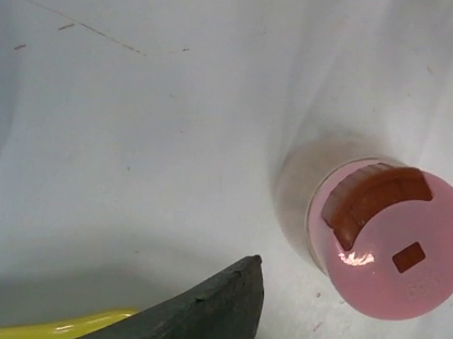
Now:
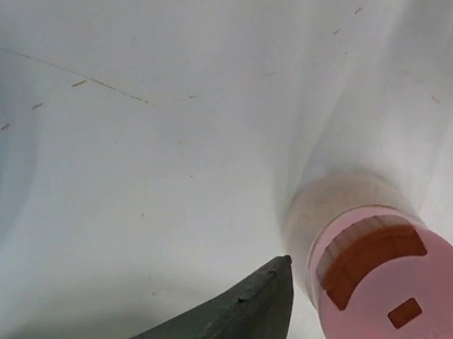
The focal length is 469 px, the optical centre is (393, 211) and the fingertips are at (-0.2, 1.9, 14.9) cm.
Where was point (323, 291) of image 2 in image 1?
[329, 232]
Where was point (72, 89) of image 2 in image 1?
[59, 32]
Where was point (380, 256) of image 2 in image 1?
[386, 198]
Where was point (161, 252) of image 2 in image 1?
[145, 209]
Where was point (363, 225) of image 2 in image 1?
[369, 169]
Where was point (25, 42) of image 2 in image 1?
out of view
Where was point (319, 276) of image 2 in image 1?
[325, 218]
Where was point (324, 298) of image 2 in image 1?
[330, 239]
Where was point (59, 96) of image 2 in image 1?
[44, 38]
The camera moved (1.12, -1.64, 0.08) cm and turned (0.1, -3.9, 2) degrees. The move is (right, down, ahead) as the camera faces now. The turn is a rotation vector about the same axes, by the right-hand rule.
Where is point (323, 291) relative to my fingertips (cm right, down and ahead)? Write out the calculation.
Match in image 1: (329, 232)
Lens distortion: small
Without the rotation = (329, 232) rotated by (-0.1, 3.9, -2) degrees = (362, 234)
Shift in y = 234 − 291 = -57 px
Pixels from centre = 234 − 211 = 23 px
Depth = (focal length × move down − pixels from centre × move ahead) / shift = (469 × (-1.64) − 23 × 0.08) / (-57) = (-769.16 − 1.84) / (-57) = -771 / (-57) = 13.5 cm
Right of the camera = (x − centre x) × depth / focal length = (323 − 393) × 13.5 / 469 = -2.0 cm
Down from the camera = (y − centre y) × depth / focal length = (291 − 211) × 13.5 / 469 = 2.3 cm
From the fingertips = (right, down, depth) − fingertips = (-2.0, 2.3, 13.5) − (-0.2, 1.9, 14.9) = (-1.8, 0.4, -1.4) cm
Is that point where the fingertips would close? yes
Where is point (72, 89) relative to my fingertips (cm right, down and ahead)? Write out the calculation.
Match in image 1: (59, 32)
Lens distortion: small
Without the rotation = (59, 32) rotated by (-0.1, 3.9, -2) degrees = (100, 52)
Shift in y = 52 − 89 = -37 px
Pixels from centre = 52 − 211 = -159 px
Depth = (focal length × move down − pixels from centre × move ahead) / shift = (469 × (-1.64) − (-159) × 0.08) / (-37) = (-769.16 − (-12.72)) / (-37) = -756.44 / (-37) = 20.4 cm
Right of the camera ≈ -14.2 cm
Down from the camera ≈ -5.4 cm
From the fingertips = (right, down, depth) − fingertips = (-14.2, -5.4, 20.4) − (-0.2, 1.9, 14.9) = (-14.0, -7.3, 5.5) cm
Is that point where the fingertips would close? no
